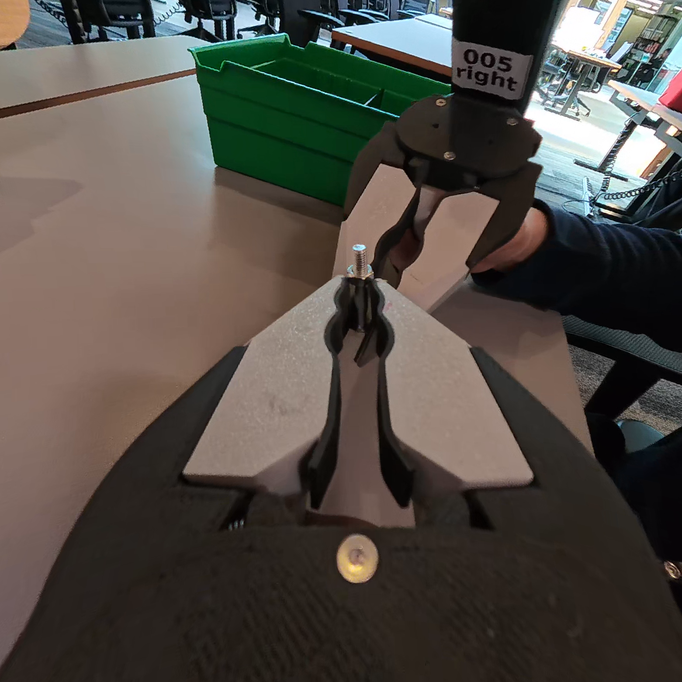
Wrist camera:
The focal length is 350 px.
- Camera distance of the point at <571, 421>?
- 23.4 centimeters
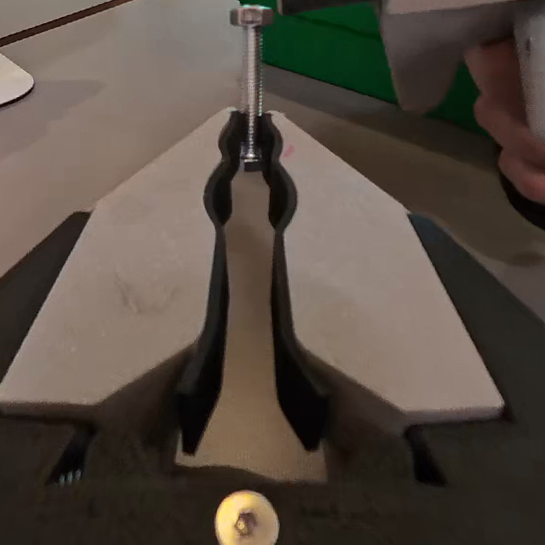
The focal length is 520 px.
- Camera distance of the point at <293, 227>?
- 9.2 centimeters
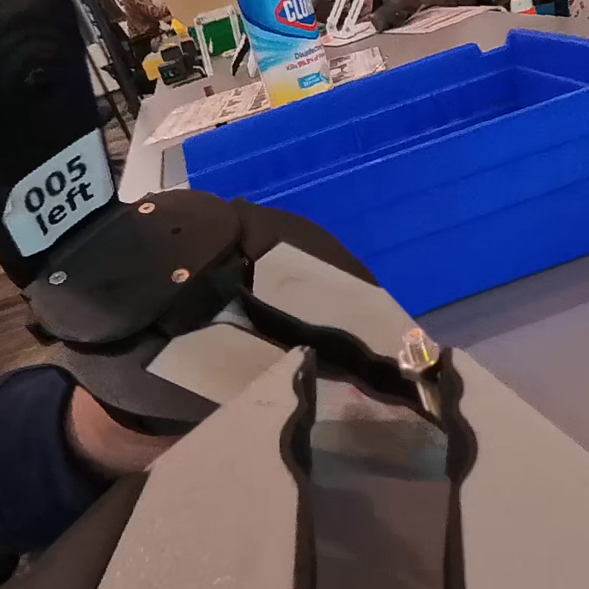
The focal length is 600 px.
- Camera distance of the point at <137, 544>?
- 8.0 centimeters
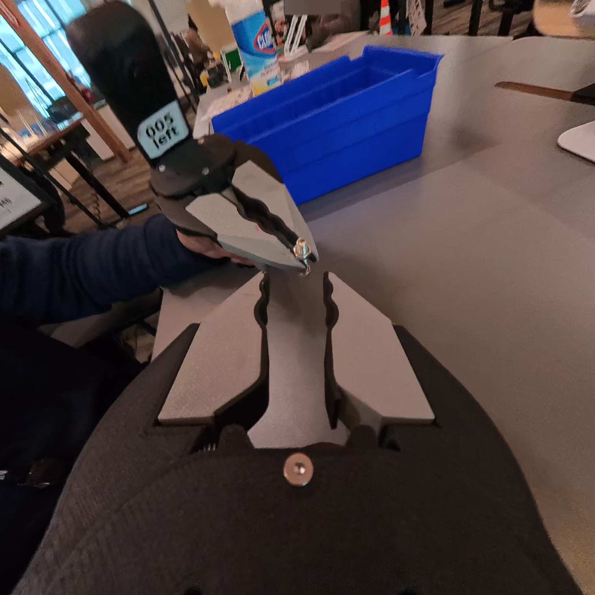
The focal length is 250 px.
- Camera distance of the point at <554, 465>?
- 13.1 centimeters
